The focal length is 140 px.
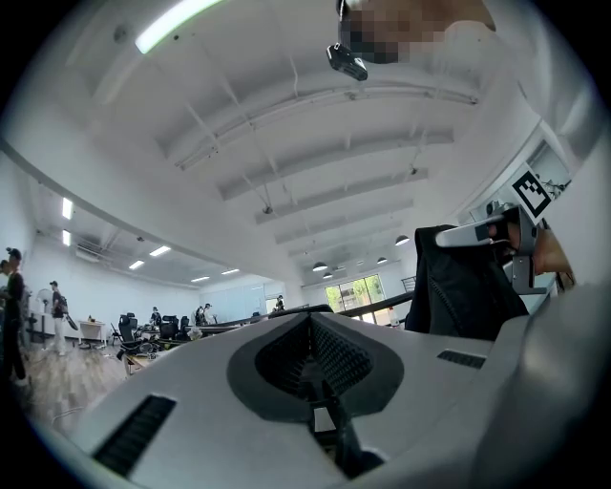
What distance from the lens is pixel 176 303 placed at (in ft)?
15.997

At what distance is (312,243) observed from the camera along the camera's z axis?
19.422ft

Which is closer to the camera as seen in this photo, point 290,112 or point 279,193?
point 290,112

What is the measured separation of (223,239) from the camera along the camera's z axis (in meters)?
2.811

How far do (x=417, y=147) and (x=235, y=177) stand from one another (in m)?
3.870

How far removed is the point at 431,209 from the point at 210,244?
23.795 feet

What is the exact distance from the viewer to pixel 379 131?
2.118 m

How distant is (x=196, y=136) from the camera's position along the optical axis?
140.4 cm

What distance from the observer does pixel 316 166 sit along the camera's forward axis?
2.546 m

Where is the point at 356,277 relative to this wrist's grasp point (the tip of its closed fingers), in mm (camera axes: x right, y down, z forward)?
(2328, 1488, 6275)

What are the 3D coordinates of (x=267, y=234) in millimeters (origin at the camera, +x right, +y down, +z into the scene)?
(-1320, -337, 4872)

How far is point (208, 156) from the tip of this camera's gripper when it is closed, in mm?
2589

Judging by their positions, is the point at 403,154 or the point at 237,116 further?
the point at 403,154

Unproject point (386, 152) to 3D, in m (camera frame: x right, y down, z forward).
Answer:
(1.740, -2.002, 2.592)

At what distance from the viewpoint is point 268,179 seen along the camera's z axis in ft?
8.778

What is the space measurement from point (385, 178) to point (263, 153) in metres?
3.119

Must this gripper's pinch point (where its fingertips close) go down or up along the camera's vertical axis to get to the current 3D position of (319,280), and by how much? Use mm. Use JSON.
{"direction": "down", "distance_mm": 1691}

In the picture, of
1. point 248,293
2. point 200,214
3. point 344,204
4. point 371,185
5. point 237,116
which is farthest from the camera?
point 248,293

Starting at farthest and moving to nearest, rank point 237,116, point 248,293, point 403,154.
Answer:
1. point 248,293
2. point 403,154
3. point 237,116

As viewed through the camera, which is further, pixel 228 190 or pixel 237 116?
pixel 228 190

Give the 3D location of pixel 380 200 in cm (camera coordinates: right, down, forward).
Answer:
(242.3, -144.2, 429.6)

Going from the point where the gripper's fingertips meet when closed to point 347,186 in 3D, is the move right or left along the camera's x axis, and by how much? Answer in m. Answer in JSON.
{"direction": "right", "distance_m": 1.055}

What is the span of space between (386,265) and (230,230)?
6624mm

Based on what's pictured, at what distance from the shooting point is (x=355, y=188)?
11.931ft

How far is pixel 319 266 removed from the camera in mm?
4749

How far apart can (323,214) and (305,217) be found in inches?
23.19

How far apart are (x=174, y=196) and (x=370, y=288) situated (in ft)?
23.833
